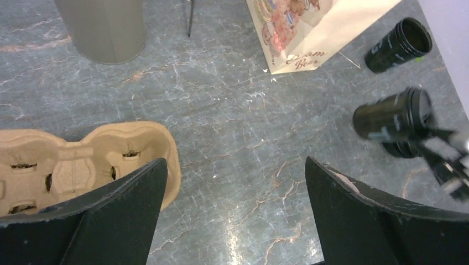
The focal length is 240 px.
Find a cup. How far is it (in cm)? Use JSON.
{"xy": [406, 44], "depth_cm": 47.1}
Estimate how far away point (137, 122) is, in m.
0.28
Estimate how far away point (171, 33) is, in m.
0.42
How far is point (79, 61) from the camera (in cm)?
35.4
